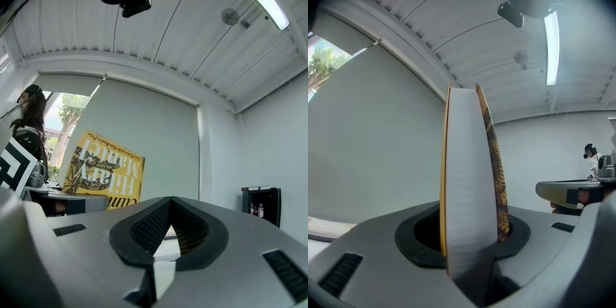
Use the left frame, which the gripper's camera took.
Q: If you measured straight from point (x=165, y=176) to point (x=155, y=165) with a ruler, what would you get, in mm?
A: 193 millimetres
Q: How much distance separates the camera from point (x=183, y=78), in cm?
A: 134.7 centimetres
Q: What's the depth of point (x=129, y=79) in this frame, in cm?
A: 136.8 centimetres
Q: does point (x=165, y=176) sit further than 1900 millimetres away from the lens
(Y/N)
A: N
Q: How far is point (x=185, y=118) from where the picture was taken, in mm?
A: 1511 millimetres
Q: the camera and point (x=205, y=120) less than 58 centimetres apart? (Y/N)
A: N
